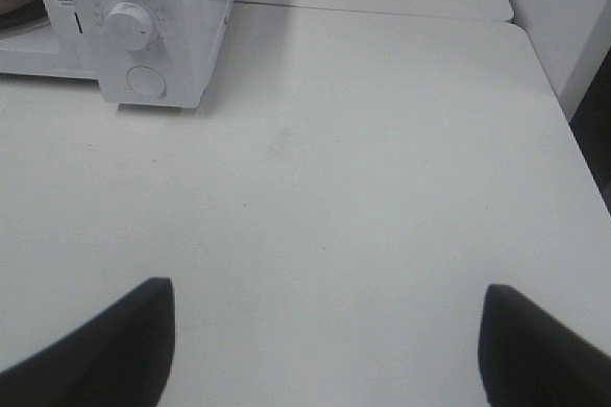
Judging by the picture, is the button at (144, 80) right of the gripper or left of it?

left

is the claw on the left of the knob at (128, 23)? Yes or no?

no

